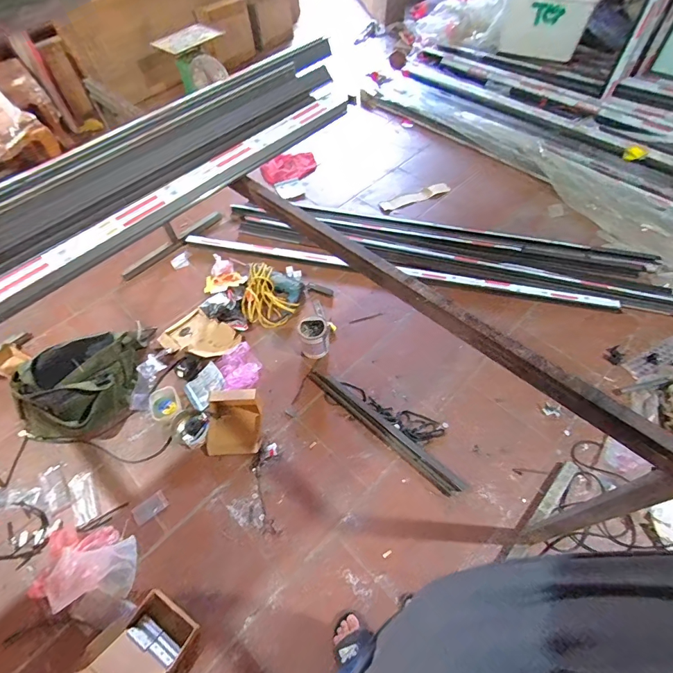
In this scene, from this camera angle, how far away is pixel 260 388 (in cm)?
158.9

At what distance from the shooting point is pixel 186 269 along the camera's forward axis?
2.067m

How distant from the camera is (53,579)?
1.148 m

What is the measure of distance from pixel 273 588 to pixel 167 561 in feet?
1.184

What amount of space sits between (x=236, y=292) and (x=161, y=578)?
3.872 feet

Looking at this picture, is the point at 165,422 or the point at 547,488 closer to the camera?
the point at 547,488

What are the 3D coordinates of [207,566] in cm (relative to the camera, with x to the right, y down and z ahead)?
(-42.7, 75.8, 130.0)

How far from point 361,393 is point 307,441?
0.973 ft

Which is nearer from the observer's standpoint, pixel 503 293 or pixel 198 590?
pixel 198 590

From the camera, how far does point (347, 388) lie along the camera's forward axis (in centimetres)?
164.1

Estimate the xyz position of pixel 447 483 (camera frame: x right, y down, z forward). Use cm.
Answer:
(40.2, 53.3, 143.2)

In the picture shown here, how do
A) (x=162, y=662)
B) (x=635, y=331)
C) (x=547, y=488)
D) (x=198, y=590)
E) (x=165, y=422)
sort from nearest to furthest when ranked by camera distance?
(x=162, y=662) → (x=198, y=590) → (x=547, y=488) → (x=165, y=422) → (x=635, y=331)

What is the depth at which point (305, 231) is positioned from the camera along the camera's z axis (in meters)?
1.044

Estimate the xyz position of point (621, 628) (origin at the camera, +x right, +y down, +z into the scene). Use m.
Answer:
(0.154, 0.159, 0.214)

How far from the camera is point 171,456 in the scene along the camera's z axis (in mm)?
1521

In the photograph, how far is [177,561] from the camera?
4.277 ft

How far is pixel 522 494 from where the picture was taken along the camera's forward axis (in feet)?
4.582

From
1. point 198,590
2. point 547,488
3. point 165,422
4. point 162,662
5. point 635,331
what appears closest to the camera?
point 162,662

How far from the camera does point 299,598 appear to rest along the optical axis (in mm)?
1262

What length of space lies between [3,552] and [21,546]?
0.065m

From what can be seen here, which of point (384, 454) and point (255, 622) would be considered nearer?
point (255, 622)

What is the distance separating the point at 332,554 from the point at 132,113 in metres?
1.727

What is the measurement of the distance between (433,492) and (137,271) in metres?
1.782
